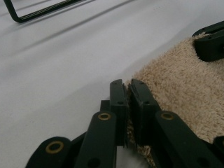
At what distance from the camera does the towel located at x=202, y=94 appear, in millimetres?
107 mm
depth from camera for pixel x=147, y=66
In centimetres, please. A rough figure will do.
12 cm
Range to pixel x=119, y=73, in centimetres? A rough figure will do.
13 cm
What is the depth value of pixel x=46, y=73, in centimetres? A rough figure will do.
11 cm
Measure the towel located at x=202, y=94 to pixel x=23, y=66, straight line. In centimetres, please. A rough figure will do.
13 cm
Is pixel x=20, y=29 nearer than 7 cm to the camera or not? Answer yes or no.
no
